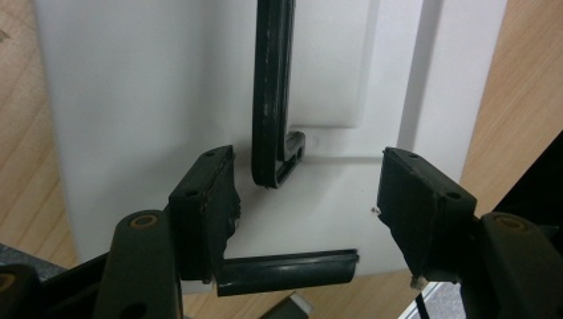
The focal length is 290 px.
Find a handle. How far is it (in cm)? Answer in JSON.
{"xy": [270, 93], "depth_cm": 6.6}
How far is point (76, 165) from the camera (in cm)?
10.3
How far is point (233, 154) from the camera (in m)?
0.094
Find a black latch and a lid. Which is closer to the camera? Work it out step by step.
Black latch: at (286, 271), depth ≈ 13.0 cm
Lid: at (132, 100), depth ≈ 10.2 cm
Compare the depths: 10.2 < 13.0
Closer to the camera: lid
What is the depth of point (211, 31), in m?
0.102
